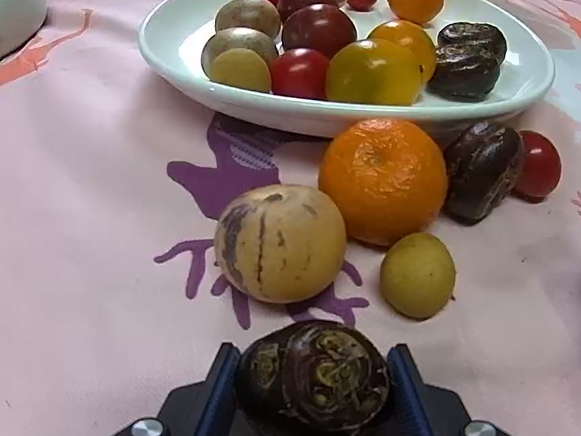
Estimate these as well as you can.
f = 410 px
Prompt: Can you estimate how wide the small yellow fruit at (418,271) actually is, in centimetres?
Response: I'd put it at 2.6 cm.

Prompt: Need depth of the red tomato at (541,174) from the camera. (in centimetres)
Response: 16.2 cm, roughly.

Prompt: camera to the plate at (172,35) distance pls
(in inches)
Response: About 8.9 in from the camera.

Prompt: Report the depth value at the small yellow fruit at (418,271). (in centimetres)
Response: About 12.5 cm.

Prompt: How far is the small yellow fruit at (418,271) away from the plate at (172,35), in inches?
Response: It's about 8.3 in.

